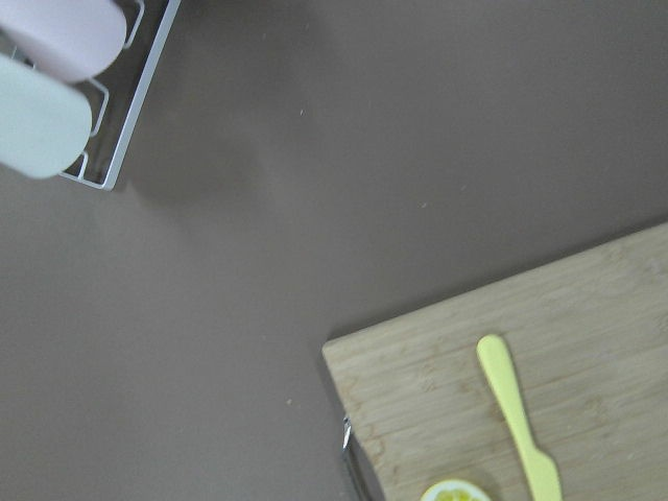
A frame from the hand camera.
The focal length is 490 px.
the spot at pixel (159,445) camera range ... 17 in
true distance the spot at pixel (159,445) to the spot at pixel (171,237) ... 7 in
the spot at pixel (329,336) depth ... 16 in
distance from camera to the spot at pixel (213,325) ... 17 in
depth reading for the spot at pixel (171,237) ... 17 in
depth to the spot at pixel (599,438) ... 15 in
